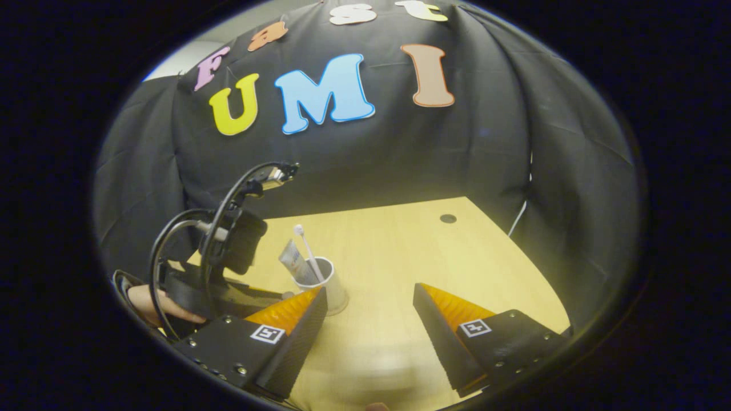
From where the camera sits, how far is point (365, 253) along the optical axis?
0.45m

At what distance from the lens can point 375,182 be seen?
63.1 cm

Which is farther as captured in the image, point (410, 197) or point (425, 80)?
point (410, 197)

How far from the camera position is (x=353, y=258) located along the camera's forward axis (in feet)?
1.45

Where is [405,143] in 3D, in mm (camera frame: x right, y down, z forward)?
(127, -243, 539)

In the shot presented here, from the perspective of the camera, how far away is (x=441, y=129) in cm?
49.4

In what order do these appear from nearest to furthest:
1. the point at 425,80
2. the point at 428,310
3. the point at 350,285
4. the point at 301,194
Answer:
1. the point at 428,310
2. the point at 350,285
3. the point at 425,80
4. the point at 301,194

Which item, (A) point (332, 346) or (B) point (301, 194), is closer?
(A) point (332, 346)

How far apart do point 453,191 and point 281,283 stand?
63.9cm

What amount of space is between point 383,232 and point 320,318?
417 millimetres

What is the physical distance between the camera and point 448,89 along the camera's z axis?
0.41m

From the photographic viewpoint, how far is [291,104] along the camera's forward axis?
51.2 cm

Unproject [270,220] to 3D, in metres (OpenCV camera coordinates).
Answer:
(-0.405, 0.048, 0.705)

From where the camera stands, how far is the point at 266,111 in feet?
1.73

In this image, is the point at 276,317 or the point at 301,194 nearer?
the point at 276,317

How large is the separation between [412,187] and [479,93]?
0.46 m

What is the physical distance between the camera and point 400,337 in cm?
23.2

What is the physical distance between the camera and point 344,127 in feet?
1.76

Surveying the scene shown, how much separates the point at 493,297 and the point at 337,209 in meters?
0.62

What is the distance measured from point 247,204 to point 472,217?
36.06 inches

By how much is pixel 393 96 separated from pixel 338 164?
320mm

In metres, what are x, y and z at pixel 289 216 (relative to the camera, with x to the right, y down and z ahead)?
(-0.337, 0.030, 0.756)

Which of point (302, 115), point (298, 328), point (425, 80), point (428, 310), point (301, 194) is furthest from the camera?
point (301, 194)
